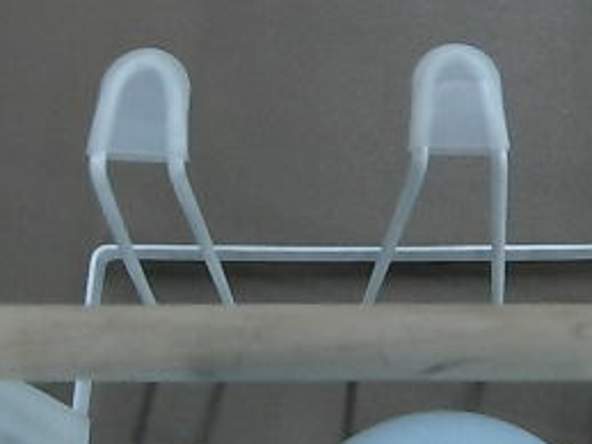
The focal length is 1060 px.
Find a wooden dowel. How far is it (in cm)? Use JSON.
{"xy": [273, 344], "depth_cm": 18.4}
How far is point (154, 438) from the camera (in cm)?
34.3
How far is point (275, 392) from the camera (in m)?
0.349
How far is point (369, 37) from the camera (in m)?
0.403
